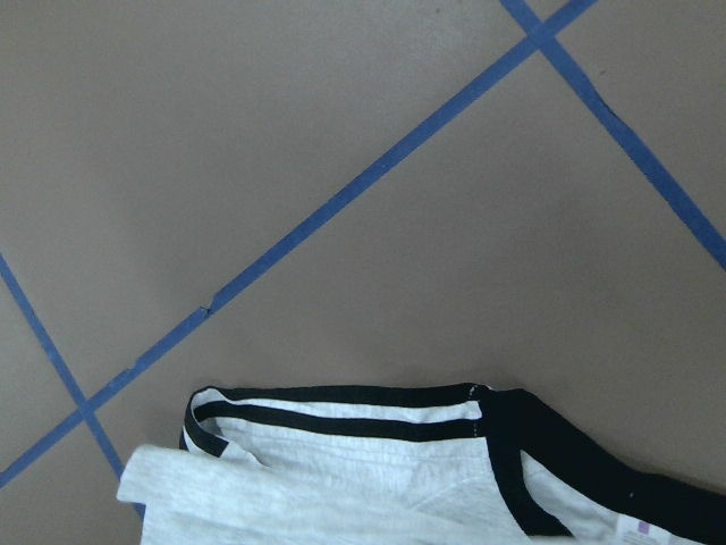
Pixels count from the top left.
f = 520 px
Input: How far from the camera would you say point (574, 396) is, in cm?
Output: about 28.6 cm
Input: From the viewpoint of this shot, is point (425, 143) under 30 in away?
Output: yep
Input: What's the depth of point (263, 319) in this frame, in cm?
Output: about 33.9 cm
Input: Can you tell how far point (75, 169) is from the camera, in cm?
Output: about 38.3 cm
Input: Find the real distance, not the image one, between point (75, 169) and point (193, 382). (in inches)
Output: about 7.1 in
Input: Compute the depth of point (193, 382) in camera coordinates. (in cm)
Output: about 35.4 cm
